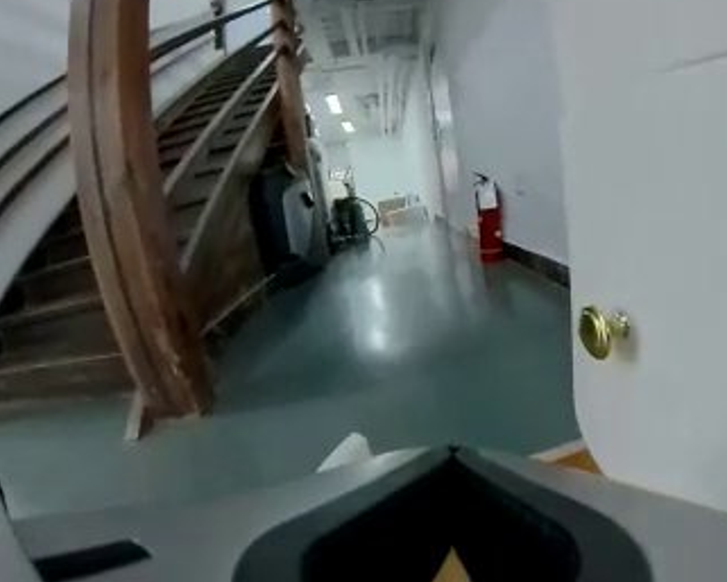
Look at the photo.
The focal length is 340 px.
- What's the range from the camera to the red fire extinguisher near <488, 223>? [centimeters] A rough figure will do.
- approx. 194 cm
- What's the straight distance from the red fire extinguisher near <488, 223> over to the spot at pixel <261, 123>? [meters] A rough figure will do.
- approx. 1.85 m
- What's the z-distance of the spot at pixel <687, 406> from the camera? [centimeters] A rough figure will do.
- approx. 10 cm
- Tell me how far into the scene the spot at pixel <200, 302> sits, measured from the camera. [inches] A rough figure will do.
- approx. 53 in
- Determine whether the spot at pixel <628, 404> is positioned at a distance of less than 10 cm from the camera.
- no
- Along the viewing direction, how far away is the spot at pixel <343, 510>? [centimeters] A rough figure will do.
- approx. 7 cm
